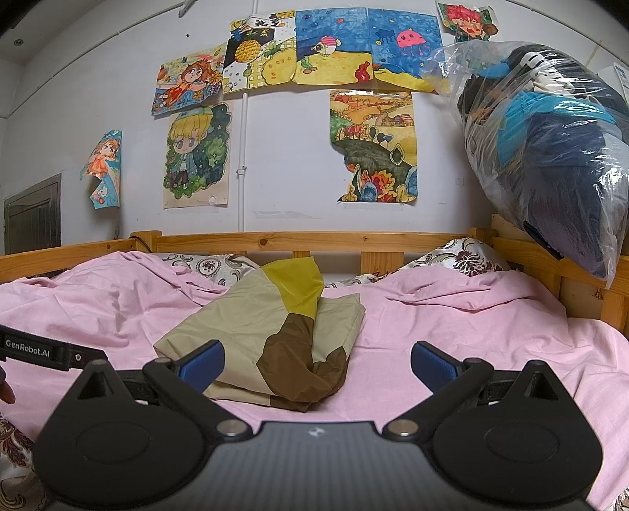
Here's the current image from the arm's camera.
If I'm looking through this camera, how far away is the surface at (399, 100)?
76.6 centimetres
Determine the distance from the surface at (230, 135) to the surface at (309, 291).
63.1 centimetres
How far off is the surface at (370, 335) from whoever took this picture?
50.5 centimetres
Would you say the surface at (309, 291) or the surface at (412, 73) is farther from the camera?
The surface at (412, 73)
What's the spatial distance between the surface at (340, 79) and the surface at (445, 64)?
33.1 centimetres
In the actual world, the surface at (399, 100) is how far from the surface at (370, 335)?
71.5 centimetres
